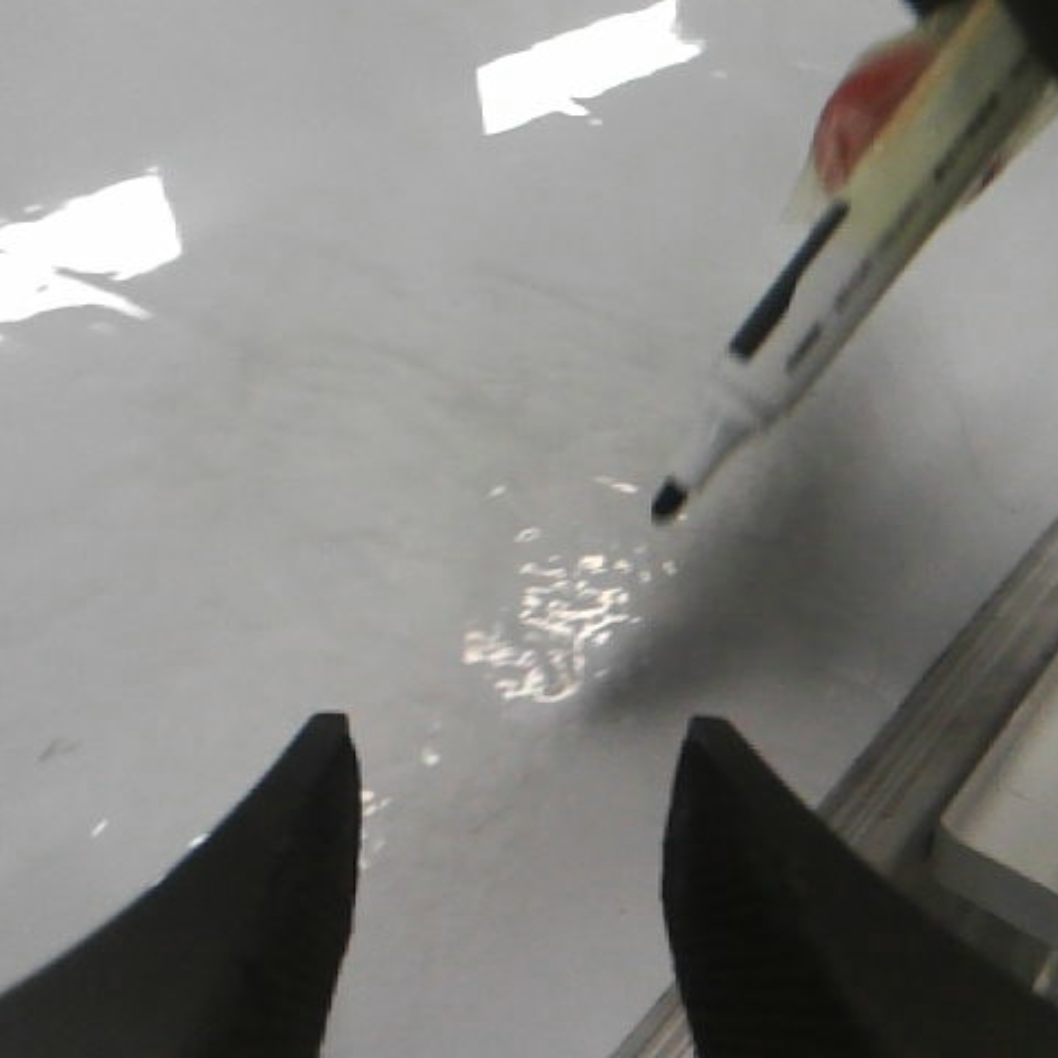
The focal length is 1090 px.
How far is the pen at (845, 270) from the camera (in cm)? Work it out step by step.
True size ≈ 1.4 cm
Edges: (805, 241), (879, 294)
Size in pixels = √((879 - 805)² + (294 - 241)²) = 91 px
Depth = focal length × true size / size in pixels = 1090 × 1.4 / 91 = 16.8 cm
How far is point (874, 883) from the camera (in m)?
0.082
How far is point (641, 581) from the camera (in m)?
0.239
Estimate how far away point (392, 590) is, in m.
0.209
